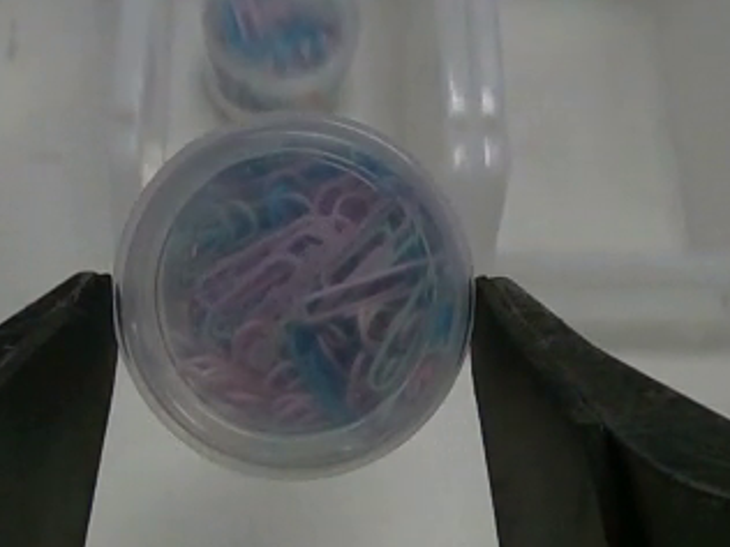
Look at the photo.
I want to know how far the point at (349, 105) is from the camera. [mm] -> 375 mm
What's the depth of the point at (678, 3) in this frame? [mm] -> 385 mm
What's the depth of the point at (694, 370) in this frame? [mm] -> 372 mm
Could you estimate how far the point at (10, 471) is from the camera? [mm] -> 99 mm
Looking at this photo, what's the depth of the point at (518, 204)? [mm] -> 378 mm
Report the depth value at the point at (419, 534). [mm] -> 342 mm
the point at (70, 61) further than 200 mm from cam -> Yes
